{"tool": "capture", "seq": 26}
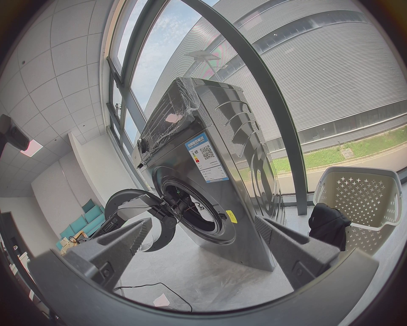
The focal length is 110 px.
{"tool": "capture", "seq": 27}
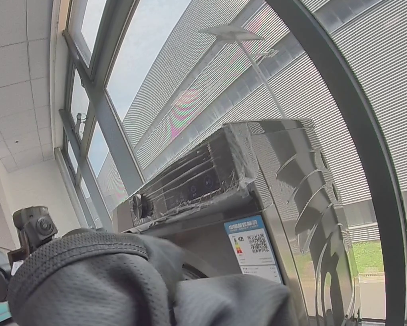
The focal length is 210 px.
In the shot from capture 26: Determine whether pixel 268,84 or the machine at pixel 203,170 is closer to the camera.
the machine at pixel 203,170

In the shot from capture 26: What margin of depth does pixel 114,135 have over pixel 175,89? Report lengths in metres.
3.204m

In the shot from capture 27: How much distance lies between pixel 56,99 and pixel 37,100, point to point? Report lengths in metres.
0.307m

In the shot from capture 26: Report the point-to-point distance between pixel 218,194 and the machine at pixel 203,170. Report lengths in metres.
0.074m

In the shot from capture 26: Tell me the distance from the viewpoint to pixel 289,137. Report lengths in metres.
0.417m

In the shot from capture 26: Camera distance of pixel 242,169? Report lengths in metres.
0.252m

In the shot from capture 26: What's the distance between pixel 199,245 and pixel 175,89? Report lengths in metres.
0.959m

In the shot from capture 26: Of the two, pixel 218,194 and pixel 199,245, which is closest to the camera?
pixel 218,194

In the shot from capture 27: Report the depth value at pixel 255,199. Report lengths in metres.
0.268m

